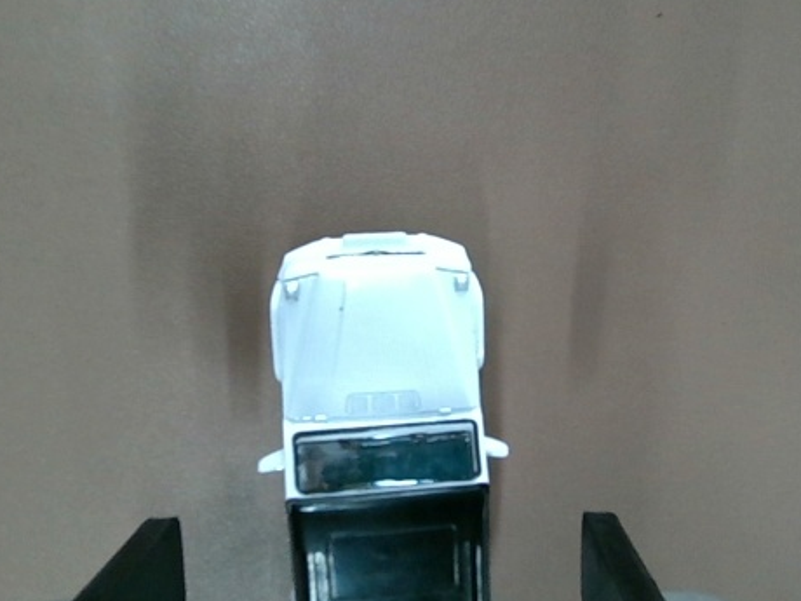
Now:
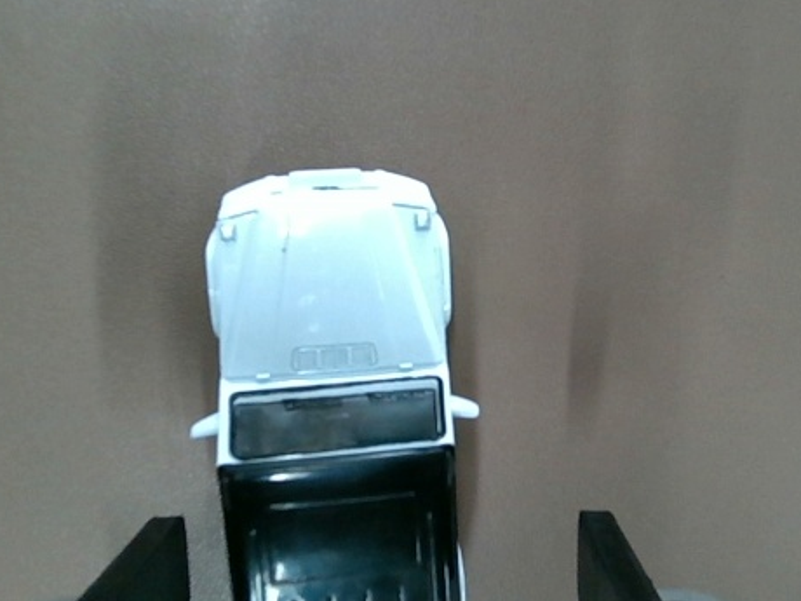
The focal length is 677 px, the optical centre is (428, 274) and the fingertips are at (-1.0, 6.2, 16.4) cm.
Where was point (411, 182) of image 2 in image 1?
[451, 245]
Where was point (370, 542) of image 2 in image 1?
[415, 567]
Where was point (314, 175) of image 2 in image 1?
[364, 238]
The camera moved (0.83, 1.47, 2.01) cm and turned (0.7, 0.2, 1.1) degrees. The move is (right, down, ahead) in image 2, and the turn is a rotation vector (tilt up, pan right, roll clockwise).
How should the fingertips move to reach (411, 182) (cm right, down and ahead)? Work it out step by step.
Same point in image 1: (451, 245)
Lens distortion: small
With the camera's turn undone = (451, 245) rotated by (-0.7, -0.2, -1.1) degrees = (448, 253)
Parallax in y = 253 - 182 = 71 px
Pixels from centre = 253 - 274 = -21 px
Depth = (focal length * move down - pixels from centre * move ahead) / parallax = (677 * 1.47 - (-21) * 2.01) / 71 = (995.19 - (-42.21)) / 71 = 1037.4 / 71 = 14.6 cm
Right of the camera = (x - centre x) * depth / focal length = (411 - 428) * 14.6 / 677 = -0.4 cm
Down from the camera = (y - centre y) * depth / focal length = (182 - 274) * 14.6 / 677 = -2.0 cm
From the fingertips = (right, down, depth) - fingertips = (-0.4, -2.0, 14.6) - (-1.0, 6.2, 16.4) = (0.6, -8.2, -1.8) cm
Would the fingertips close on that exact spot? no
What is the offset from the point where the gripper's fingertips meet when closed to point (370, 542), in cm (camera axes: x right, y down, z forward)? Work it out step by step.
Same point in image 1: (415, 567)
Lens distortion: small
With the camera's turn undone = (415, 567) rotated by (-0.7, -0.2, -1.1) degrees = (418, 577)
Parallax in x = 418 - 370 = 48 px
Pixels from centre = 418 - 428 = -10 px
Depth = (focal length * move right - pixels from centre * move ahead) / parallax = (677 * 0.83 - (-10) * 2.01) / 48 = (561.91 - (-20.1)) / 48 = 582.01 / 48 = 12.1 cm
Right of the camera = (x - centre x) * depth / focal length = (370 - 428) * 12.1 / 677 = -1.0 cm
Down from the camera = (y - centre y) * depth / focal length = (542 - 274) * 12.1 / 677 = 4.8 cm
From the fingertips = (right, down, depth) - fingertips = (-1.0, 4.8, 12.1) - (-1.0, 6.2, 16.4) = (0.0, -1.4, -4.3) cm
Would the fingertips close on that exact spot? maybe
